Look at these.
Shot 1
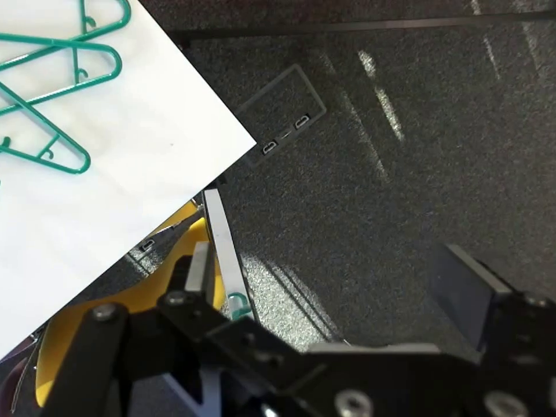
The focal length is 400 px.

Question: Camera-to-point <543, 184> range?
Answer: 1.91 m.

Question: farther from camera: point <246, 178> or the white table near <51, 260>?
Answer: Point <246, 178>.

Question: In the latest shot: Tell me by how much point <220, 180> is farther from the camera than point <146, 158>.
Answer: 0.82 m.

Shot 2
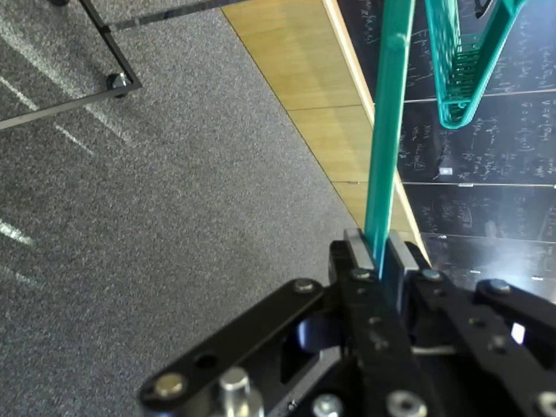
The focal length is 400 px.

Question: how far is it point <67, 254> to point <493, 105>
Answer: 2.53 m.

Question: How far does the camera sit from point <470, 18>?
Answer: 1.99 m.

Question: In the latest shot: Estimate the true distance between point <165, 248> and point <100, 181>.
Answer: 0.51 m.

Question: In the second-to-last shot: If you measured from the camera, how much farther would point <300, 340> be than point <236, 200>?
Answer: 0.42 m.

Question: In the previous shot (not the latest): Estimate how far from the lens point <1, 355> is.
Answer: 0.70 m.

